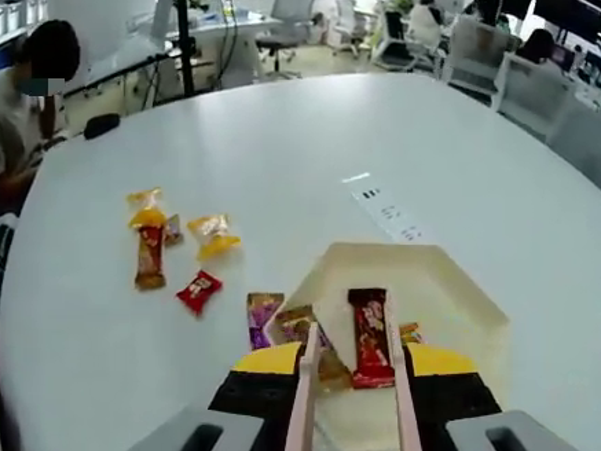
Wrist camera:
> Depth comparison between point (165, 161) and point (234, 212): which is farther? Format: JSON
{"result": "point (165, 161)"}
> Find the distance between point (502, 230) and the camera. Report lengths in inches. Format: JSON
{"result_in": 13.3}
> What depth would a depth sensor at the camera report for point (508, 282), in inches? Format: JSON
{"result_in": 10.9}
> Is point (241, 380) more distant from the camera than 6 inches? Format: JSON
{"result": false}
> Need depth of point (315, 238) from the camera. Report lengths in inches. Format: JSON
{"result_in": 13.1}
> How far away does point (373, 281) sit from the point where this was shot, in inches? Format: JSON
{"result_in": 11.2}
